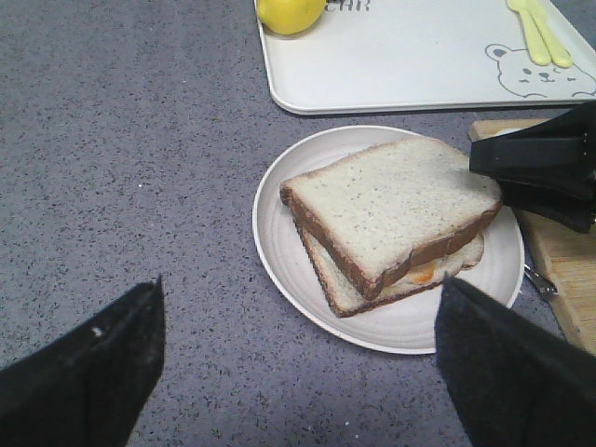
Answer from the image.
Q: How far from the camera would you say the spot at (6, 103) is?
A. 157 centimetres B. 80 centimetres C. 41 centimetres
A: C
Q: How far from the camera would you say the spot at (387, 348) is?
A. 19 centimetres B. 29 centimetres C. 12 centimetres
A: B
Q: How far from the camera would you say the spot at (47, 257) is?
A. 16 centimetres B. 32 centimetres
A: B
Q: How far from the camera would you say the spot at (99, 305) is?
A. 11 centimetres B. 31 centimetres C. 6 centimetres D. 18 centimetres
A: B
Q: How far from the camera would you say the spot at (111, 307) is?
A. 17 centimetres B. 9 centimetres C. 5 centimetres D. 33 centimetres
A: B
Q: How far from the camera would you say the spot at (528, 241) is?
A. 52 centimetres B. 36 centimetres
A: B
